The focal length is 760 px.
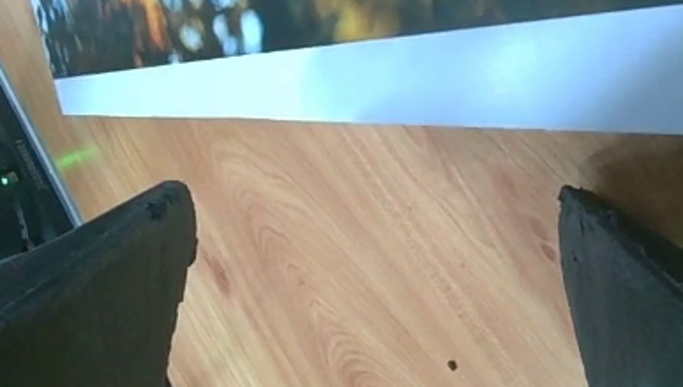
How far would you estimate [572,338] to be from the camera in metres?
0.161

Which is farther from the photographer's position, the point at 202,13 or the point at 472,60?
the point at 202,13

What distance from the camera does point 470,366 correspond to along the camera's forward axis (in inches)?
7.60

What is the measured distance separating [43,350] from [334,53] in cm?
9.6

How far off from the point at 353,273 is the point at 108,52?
0.435ft

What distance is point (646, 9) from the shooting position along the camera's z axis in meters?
0.102

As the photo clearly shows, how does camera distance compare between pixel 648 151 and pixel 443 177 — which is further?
pixel 443 177

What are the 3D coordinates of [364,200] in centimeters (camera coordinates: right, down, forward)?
(0.7, 0.1, 20.3)

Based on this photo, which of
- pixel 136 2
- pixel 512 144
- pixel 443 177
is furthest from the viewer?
pixel 136 2

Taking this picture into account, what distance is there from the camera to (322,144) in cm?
20.9

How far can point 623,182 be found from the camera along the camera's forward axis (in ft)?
0.441

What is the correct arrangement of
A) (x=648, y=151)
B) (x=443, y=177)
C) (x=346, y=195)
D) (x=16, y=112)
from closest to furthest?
(x=648, y=151)
(x=443, y=177)
(x=346, y=195)
(x=16, y=112)

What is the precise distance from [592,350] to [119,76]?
20.9 centimetres

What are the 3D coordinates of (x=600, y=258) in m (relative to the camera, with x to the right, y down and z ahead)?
(0.042, 0.011, 0.121)

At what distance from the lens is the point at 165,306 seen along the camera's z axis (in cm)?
13.3

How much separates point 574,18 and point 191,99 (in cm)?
15.2

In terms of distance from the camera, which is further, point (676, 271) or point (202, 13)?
point (202, 13)

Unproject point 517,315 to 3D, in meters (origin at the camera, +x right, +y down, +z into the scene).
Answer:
(0.040, 0.027, 0.172)

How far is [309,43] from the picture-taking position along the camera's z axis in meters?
0.175

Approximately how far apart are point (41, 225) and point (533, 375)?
0.337 metres

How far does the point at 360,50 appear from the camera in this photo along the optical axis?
160 millimetres

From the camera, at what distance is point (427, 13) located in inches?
5.47
